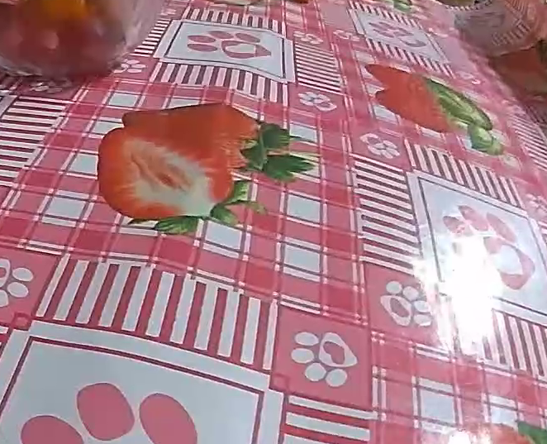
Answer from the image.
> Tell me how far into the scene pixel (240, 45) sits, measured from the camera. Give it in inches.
11.2 in
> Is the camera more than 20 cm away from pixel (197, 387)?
No
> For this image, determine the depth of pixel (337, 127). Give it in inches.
9.4 in
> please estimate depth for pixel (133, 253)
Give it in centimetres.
14.9 cm
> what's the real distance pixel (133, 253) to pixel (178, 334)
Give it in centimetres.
3.2 cm
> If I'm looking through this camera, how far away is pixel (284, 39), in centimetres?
31.0 cm
